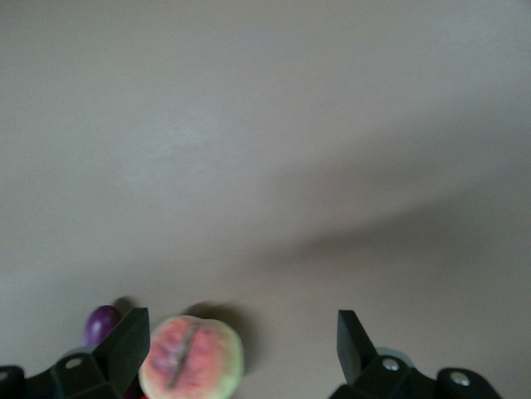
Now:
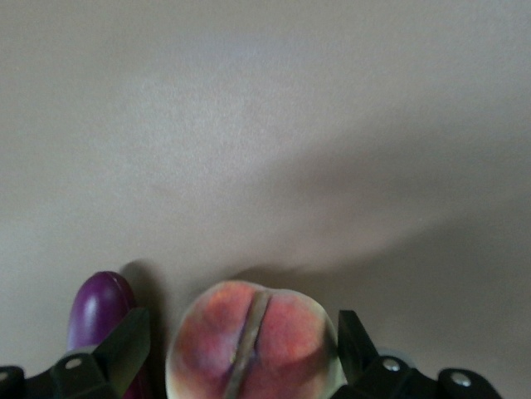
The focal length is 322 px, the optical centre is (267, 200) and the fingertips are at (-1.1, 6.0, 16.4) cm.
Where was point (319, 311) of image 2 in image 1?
[227, 338]
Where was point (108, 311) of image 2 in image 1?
[107, 328]
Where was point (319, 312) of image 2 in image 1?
[226, 339]
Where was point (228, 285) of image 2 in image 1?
[177, 320]
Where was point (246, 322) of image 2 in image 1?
[183, 342]
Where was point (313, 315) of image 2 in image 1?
[222, 341]
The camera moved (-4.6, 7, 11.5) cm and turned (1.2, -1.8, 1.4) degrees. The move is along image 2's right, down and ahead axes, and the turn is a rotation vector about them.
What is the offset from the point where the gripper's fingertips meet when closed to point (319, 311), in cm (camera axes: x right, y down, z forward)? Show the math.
Same point in image 1: (227, 338)
Lens distortion: small
Without the rotation = (227, 338) rotated by (-1.2, 1.8, -1.4) degrees = (240, 346)
Disparity in x = 240 - 319 = -79 px
Pixels from centre = 240 - 267 = -27 px
Depth = (focal length × move right - pixels from centre × move ahead) / disparity = (322 × (-4.6) - (-27) × 11.5) / (-79) = (-1481.2 - (-310.5)) / (-79) = -1170.7 / (-79) = 14.8 cm
Right of the camera = (x - centre x) × depth / focal length = (319 - 267) × 14.8 / 322 = 2.4 cm
Down from the camera = (y - centre y) × depth / focal length = (311 - 200) × 14.8 / 322 = 5.1 cm
From the fingertips = (right, down, depth) - fingertips = (2.4, 5.1, 14.8) - (-1.1, 6.0, 16.4) = (3.5, -0.9, -1.6) cm
Between the fingers? maybe
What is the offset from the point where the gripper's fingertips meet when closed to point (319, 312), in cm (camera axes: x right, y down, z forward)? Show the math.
Same point in image 1: (226, 339)
Lens distortion: small
Without the rotation = (226, 339) rotated by (-1.2, 1.8, -1.4) degrees = (239, 347)
Disparity in x = 239 - 319 = -80 px
Pixels from centre = 239 - 267 = -28 px
Depth = (focal length × move right - pixels from centre × move ahead) / disparity = (322 × (-4.6) - (-28) × 11.5) / (-80) = (-1481.2 - (-322)) / (-80) = -1159.2 / (-80) = 14.5 cm
Right of the camera = (x - centre x) × depth / focal length = (319 - 267) × 14.5 / 322 = 2.3 cm
Down from the camera = (y - centre y) × depth / focal length = (312 - 200) × 14.5 / 322 = 5.0 cm
From the fingertips = (right, down, depth) - fingertips = (2.3, 5.0, 14.5) - (-1.1, 6.0, 16.4) = (3.4, -1.0, -1.9) cm
Between the fingers? maybe
